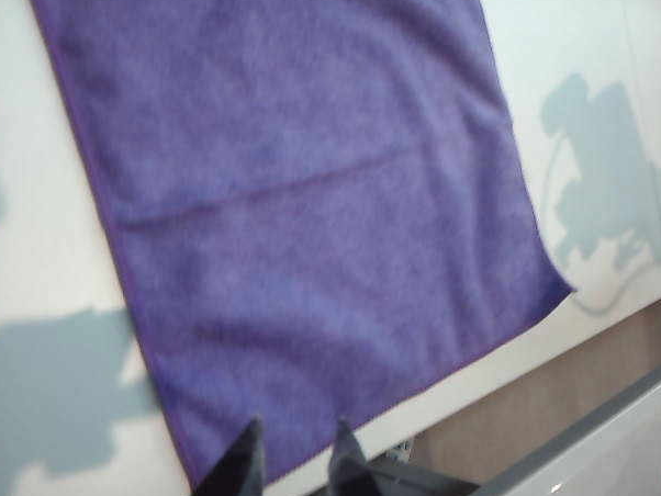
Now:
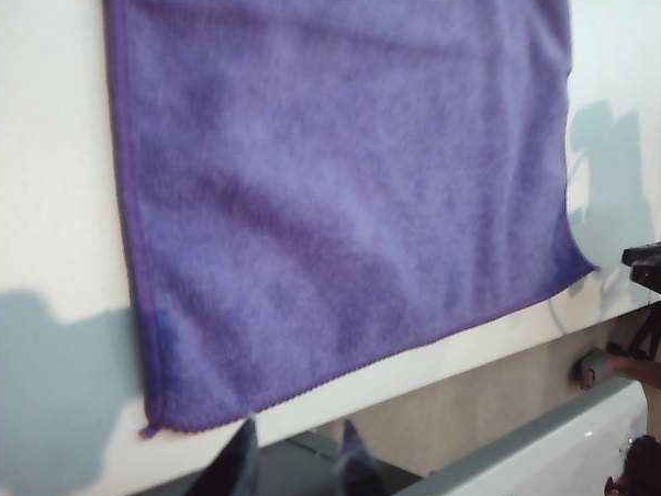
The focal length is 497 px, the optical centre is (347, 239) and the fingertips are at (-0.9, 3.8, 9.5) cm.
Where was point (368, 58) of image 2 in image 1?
[310, 192]
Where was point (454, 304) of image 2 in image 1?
[437, 354]
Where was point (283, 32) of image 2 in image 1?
[235, 206]
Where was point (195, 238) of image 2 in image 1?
[201, 369]
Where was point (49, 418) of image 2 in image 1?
out of view
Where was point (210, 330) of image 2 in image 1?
[225, 429]
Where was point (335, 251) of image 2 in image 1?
[313, 346]
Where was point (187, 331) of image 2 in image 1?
[208, 435]
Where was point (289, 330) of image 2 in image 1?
[290, 414]
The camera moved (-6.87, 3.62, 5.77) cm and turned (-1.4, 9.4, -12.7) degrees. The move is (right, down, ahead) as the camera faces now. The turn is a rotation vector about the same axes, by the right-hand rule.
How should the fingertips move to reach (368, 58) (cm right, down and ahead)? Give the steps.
Match in image 1: (310, 192)
Lens distortion: small
Without the rotation = (310, 192) rotated by (1.4, -9.4, 12.7) degrees = (240, 162)
Parallax in x = 240 - 368 = -128 px
Pixels from centre = 240 - 347 = -107 px
Depth = (focal length · move right - pixels from centre · move ahead) / parallax = (497 · (-6.87) - (-107) · 5.77) / (-128) = (-3414.39 - (-617.39)) / (-128) = -2797 / (-128) = 21.9 cm
Right of the camera = (x - centre x) · depth / focal length = (368 - 347) · 21.9 / 497 = 0.9 cm
Down from the camera = (y - centre y) · depth / focal length = (58 - 239) · 21.9 / 497 = -8.0 cm
From the fingertips = (right, down, depth) - fingertips = (0.9, -8.0, 21.9) - (-0.9, 3.8, 9.5) = (1.8, -11.8, 12.4) cm
Between the fingers? no
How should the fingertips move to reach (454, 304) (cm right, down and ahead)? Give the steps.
Match in image 1: (437, 354)
Lens distortion: small
Without the rotation = (437, 354) rotated by (1.4, -9.4, 12.7) degrees = (329, 348)
Parallax in x = 329 - 454 = -125 px
Pixels from centre = 329 - 347 = -18 px
Depth = (focal length · move right - pixels from centre · move ahead) / parallax = (497 · (-6.87) - (-18) · 5.77) / (-125) = (-3414.39 - (-103.86)) / (-125) = -3310.53 / (-125) = 26.5 cm
Right of the camera = (x - centre x) · depth / focal length = (454 - 347) · 26.5 / 497 = 5.7 cm
Down from the camera = (y - centre y) · depth / focal length = (304 - 239) · 26.5 / 497 = 3.5 cm
From the fingertips = (right, down, depth) - fingertips = (5.7, 3.5, 26.5) - (-0.9, 3.8, 9.5) = (6.6, -0.3, 17.0) cm
Between the fingers? no
